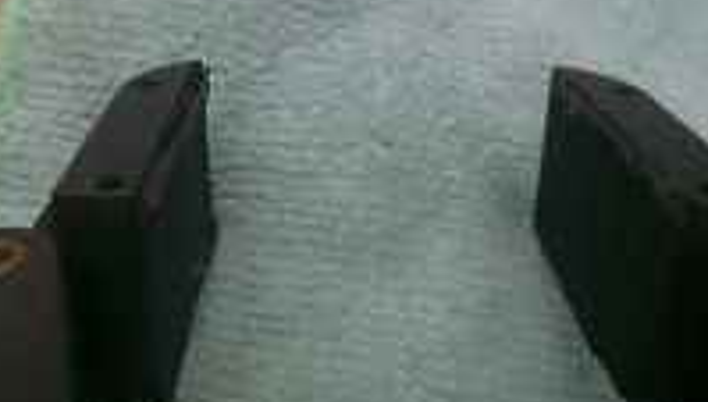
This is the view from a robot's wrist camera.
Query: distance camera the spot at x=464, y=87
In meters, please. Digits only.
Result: 0.109
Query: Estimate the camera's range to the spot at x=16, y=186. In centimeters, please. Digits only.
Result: 9.9
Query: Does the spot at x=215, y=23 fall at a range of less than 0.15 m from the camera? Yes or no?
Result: Yes
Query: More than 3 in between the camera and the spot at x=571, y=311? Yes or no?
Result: Yes
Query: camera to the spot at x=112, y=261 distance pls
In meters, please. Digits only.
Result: 0.071
